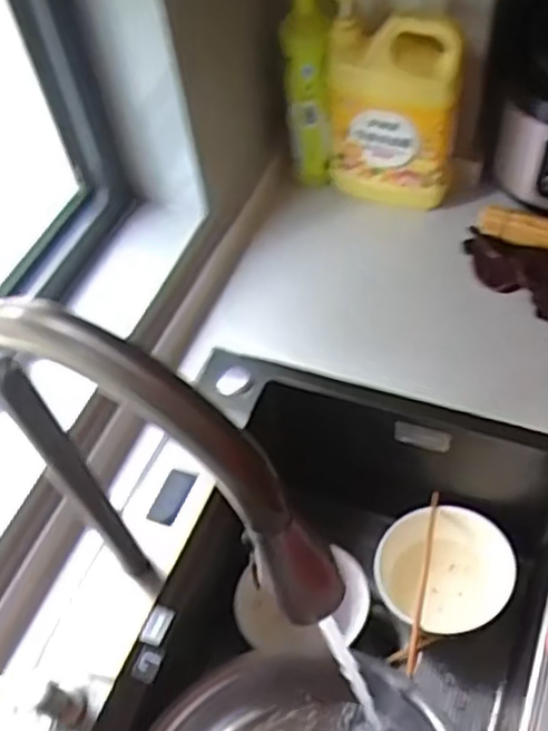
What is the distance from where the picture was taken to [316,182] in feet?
3.256

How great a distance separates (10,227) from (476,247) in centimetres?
51.7

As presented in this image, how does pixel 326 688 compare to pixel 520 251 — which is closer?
pixel 326 688

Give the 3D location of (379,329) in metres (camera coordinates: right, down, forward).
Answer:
(0.118, -0.039, 0.845)

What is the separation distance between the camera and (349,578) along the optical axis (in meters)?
0.814

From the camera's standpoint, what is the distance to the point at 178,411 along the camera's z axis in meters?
0.365

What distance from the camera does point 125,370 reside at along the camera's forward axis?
1.187ft

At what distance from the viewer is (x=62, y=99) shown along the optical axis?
30.92 inches

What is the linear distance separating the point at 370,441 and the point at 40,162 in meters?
0.444

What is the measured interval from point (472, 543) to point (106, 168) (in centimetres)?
57.1

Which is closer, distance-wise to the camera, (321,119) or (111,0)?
(111,0)

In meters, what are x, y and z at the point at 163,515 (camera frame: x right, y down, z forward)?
(-0.105, 0.144, 0.726)

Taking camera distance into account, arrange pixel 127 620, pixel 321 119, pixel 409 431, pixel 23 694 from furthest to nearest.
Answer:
1. pixel 321 119
2. pixel 409 431
3. pixel 127 620
4. pixel 23 694

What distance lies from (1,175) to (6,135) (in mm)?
43

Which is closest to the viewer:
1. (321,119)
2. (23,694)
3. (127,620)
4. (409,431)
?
(23,694)

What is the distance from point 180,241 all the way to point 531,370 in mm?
416

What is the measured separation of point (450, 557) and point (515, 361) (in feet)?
0.804

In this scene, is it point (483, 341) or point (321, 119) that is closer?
point (483, 341)

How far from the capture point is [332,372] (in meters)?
0.817

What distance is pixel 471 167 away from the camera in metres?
0.950

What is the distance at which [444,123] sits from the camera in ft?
2.799

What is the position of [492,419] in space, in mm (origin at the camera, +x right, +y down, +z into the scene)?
(226, 56, 762)

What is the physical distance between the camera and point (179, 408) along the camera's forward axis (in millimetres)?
364
